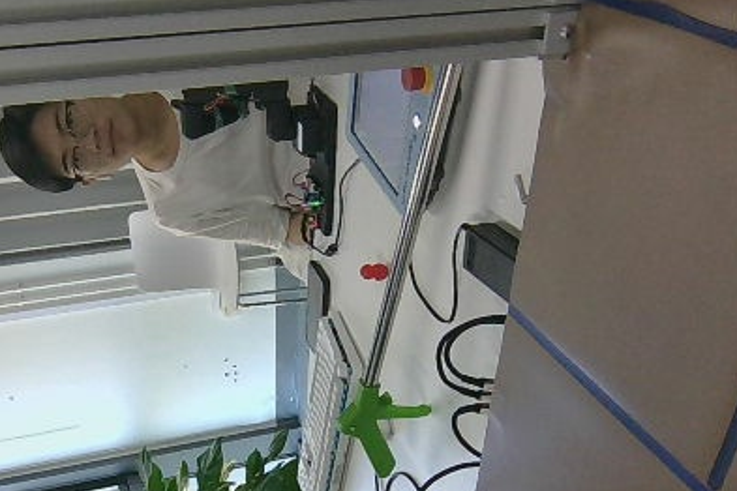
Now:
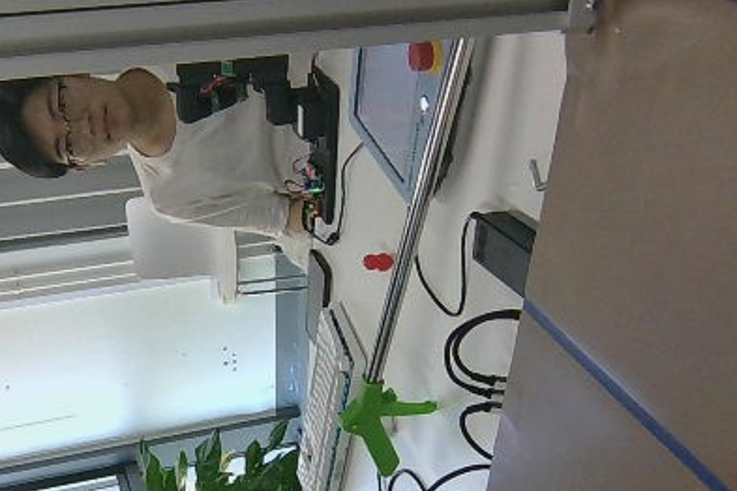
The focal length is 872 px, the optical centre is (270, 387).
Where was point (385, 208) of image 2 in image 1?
[380, 220]
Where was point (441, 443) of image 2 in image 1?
[435, 444]
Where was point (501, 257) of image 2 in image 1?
[488, 265]
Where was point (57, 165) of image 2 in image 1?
[64, 179]
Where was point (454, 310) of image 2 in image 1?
[446, 316]
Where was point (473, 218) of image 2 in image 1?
[463, 229]
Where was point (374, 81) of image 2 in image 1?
[370, 100]
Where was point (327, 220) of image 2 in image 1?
[326, 232]
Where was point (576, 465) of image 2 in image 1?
[558, 459]
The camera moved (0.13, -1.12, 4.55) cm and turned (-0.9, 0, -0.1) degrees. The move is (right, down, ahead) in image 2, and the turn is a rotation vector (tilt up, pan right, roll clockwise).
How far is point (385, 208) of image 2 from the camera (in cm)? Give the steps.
Match in image 1: (380, 220)
Lens distortion: small
Without the rotation = (380, 220) rotated by (0.9, 0, 0.1) degrees = (381, 206)
Parallax in x = 381 - 385 = -4 px, too small to triangulate
Depth ≈ 104.7 cm
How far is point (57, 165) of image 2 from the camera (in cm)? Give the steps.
Match in image 1: (64, 179)
Lens distortion: small
Without the rotation = (64, 179) rotated by (0.9, 0, 0.1) degrees = (64, 164)
Parallax in x = 64 - 57 = 7 px, too small to triangulate
Depth ≈ 142.7 cm
